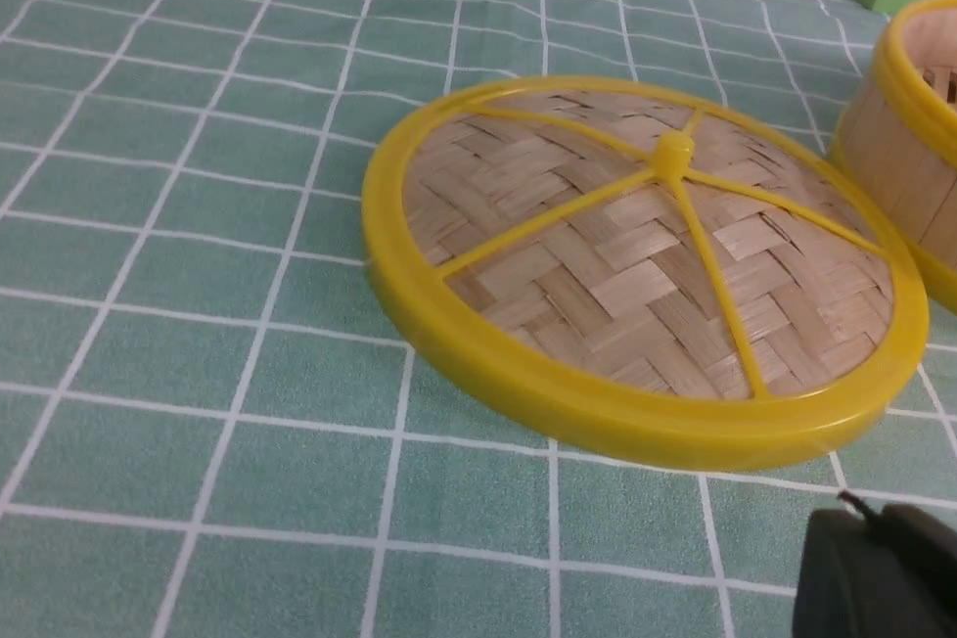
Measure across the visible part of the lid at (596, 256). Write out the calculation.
True size ≈ 20.4 cm
Edges: (368, 173), (911, 372)
Size in the image = √((911 - 368)² + (372 - 173)²) = 578 px
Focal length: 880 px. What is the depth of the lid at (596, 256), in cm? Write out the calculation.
Depth = focal length × true size / size in the image = 880 × 20.4 / 578 = 31.1 cm
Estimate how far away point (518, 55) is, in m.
0.446
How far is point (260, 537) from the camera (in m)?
0.229
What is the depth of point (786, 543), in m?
0.263
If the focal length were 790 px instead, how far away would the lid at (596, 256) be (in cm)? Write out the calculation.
Depth = focal length × true size / size in the image = 790 × 20.4 / 578 = 27.9 cm
